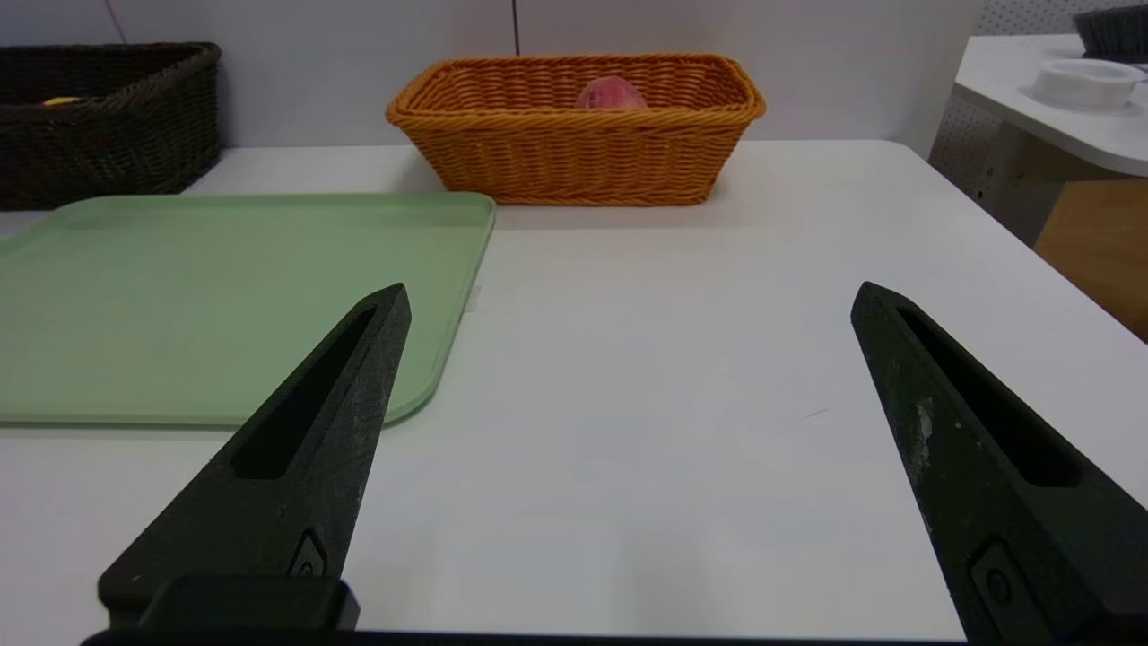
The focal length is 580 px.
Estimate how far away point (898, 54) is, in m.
0.555
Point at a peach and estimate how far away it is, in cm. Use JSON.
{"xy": [610, 93], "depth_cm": 49.8}
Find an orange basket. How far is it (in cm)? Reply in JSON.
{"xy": [574, 152], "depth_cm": 44.8}
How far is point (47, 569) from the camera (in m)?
0.237
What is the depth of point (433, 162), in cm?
47.4
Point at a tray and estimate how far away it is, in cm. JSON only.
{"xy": [178, 296], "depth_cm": 39.5}
